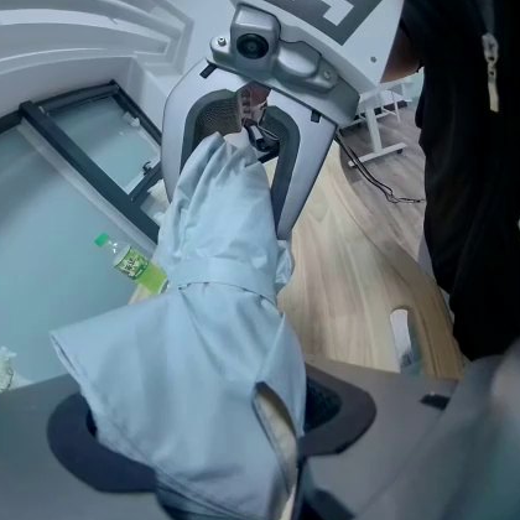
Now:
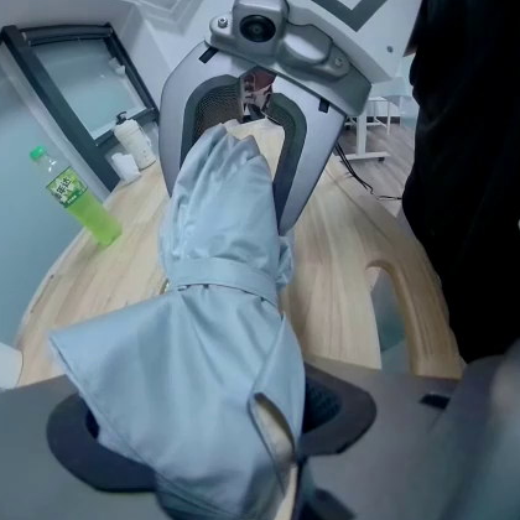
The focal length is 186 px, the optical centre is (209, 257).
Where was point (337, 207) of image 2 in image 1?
[364, 257]
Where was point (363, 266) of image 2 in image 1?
[388, 314]
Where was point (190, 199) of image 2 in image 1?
moved
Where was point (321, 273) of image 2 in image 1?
[355, 322]
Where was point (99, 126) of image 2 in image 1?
[129, 181]
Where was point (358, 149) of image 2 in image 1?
[374, 146]
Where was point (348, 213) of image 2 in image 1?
[374, 263]
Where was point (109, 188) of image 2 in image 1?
[153, 239]
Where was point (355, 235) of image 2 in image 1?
[381, 285]
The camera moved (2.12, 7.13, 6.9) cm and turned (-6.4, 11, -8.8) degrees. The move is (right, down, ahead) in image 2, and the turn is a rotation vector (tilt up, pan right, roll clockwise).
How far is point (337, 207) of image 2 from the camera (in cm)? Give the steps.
Same point in image 1: (364, 257)
Lens distortion: too large to triangulate
Depth ~ 21.6 cm
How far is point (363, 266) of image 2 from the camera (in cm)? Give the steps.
Same point in image 1: (388, 314)
Lens distortion: too large to triangulate
Depth ~ 15.9 cm
